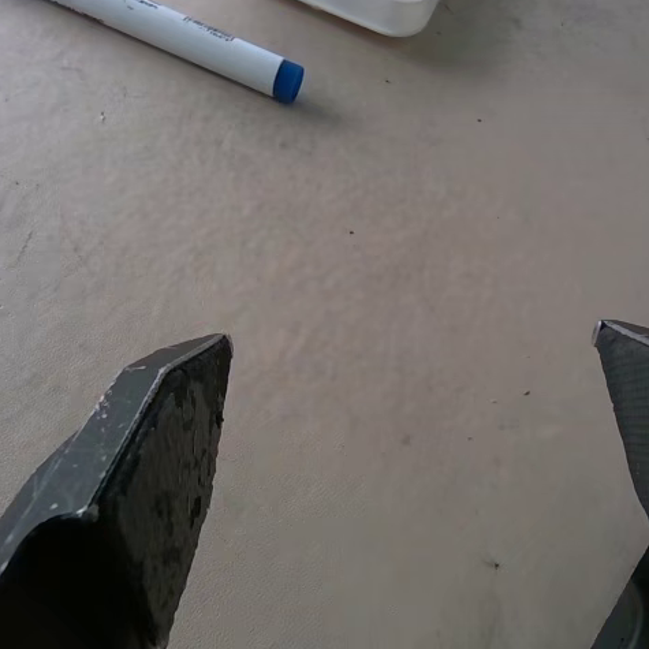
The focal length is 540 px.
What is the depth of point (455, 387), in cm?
14.7
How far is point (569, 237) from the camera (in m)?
0.188
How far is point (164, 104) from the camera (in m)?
0.168
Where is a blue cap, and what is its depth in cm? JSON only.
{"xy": [288, 78], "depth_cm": 18.3}
